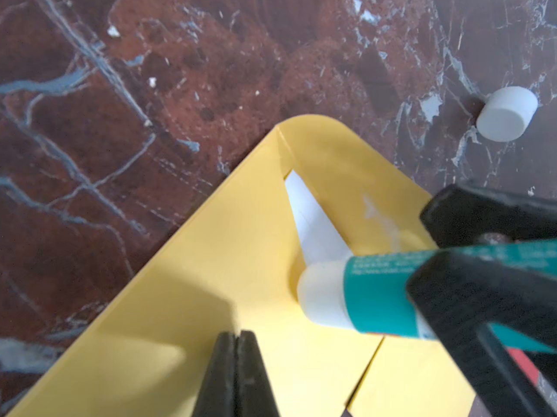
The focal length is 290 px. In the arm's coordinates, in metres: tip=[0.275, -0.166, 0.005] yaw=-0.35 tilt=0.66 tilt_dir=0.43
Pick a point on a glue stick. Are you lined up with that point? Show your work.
Glue stick: pixel (361, 297)
Spot straight below the gripper: (228, 339)
Error right in the picture: about 0.031 m
Error up in the picture: about 0.018 m
Picture right, in the arm's axes = (cos(yaw), sin(yaw)) = (cos(-0.35), sin(-0.35)) = (0.939, -0.343)
Picture up, in the arm's axes = (-sin(yaw), cos(yaw)) = (0.343, 0.939)
Move = error right * picture right + error up * picture up = 0.031 * (0.939, -0.343) + 0.018 * (0.343, 0.939) = (0.035, 0.006) m
Goal = tip + move = (0.275, -0.166) + (0.035, 0.006) = (0.310, -0.160) m
Length of the move = sqrt(0.035^2 + 0.006^2) = 0.036 m
Lined up (within 0.02 m)? 0.036 >= 0.02, so no
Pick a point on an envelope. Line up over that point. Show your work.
Envelope: pixel (204, 283)
Spot straight below the gripper: (228, 339)
Error right in the picture: about -0.009 m
Error up in the picture: about 0.020 m
Picture right, in the arm's axes = (cos(yaw), sin(yaw)) = (cos(-0.35), sin(-0.35)) = (0.939, -0.343)
Picture up, in the arm's axes = (-sin(yaw), cos(yaw)) = (0.343, 0.939)
Move = error right * picture right + error up * picture up = -0.009 * (0.939, -0.343) + 0.020 * (0.343, 0.939) = (-0.002, 0.022) m
Goal = tip + move = (0.275, -0.166) + (-0.002, 0.022) = (0.273, -0.144) m
Length of the move = sqrt((-0.002)^2 + 0.022^2) = 0.022 m
Lined up already (within 0.02 m)? 0.022 >= 0.02, so no
